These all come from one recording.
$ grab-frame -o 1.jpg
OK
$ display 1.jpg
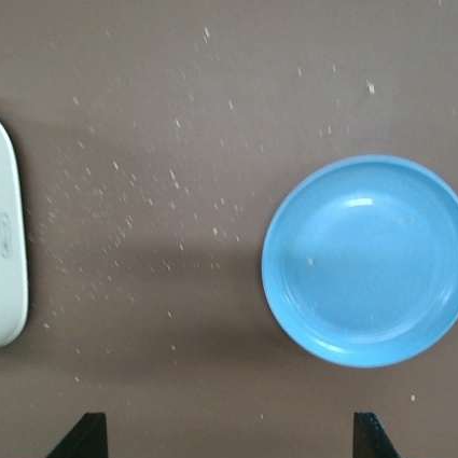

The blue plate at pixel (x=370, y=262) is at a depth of 402 mm.
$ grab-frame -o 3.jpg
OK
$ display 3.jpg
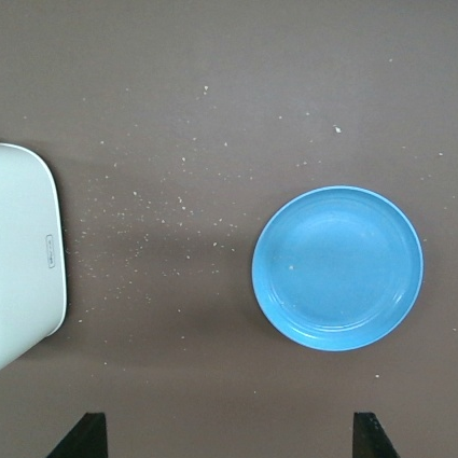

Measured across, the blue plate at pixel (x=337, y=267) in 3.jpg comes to 197 mm.
